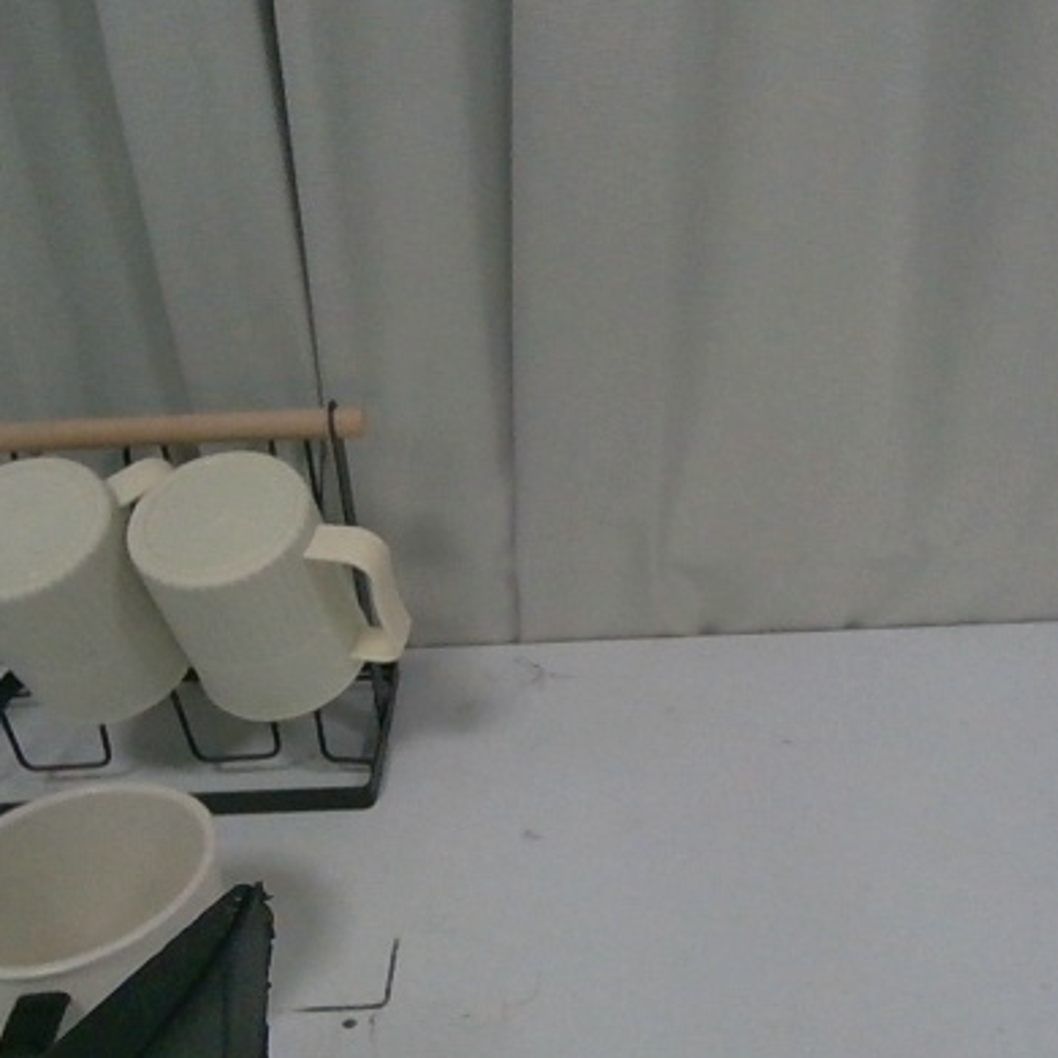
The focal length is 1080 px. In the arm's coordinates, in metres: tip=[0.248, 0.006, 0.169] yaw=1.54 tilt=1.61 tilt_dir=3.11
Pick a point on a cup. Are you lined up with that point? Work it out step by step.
Cup: pixel (63, 880)
Where the gripper would land if it went straight down: below the picture
Offset right in the picture ~ -0.207 m
Offset up in the picture ~ 0.236 m
Picture right, in the arm's axes = (cos(yaw), sin(yaw)) = (cos(1.54), sin(1.54)) = (0.031, 1.000)
Picture up, in the arm's axes = (-sin(yaw), cos(yaw)) = (-1.000, 0.031)
Move = offset right * picture right + offset up * picture up = -0.207 * (0.031, 1.000) + 0.236 * (-1.000, 0.031) = (-0.242, -0.200) m
Target = tip + move = (0.248, 0.006) + (-0.242, -0.200) = (0.006, -0.194) m
Distance to move = sqrt((-0.242)**2 + (-0.200)**2) = 0.314 m
Lined up (within 0.02 m)? 0.314 >= 0.02, so no
